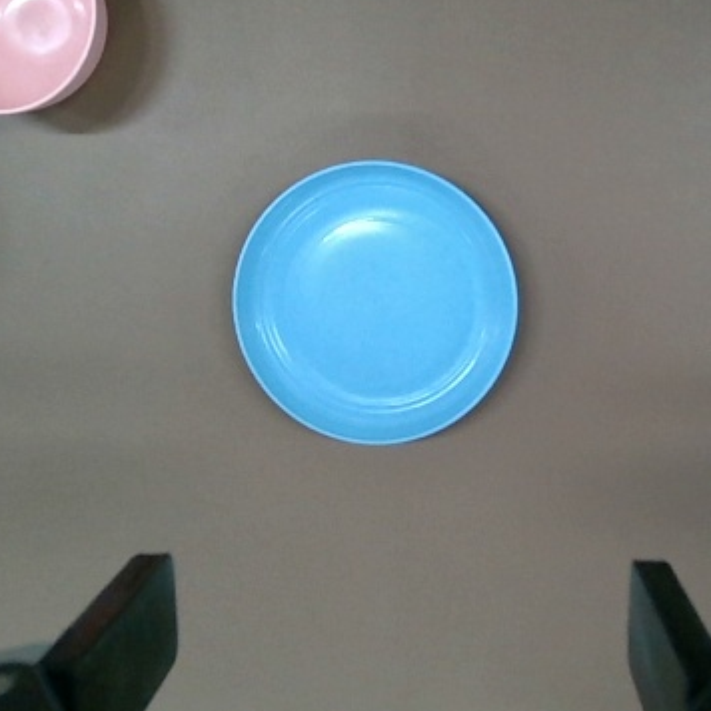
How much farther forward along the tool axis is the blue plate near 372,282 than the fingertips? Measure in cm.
39.7 cm

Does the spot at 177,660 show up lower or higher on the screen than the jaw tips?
Lower

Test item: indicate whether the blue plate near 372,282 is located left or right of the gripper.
Left

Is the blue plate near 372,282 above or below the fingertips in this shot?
Above

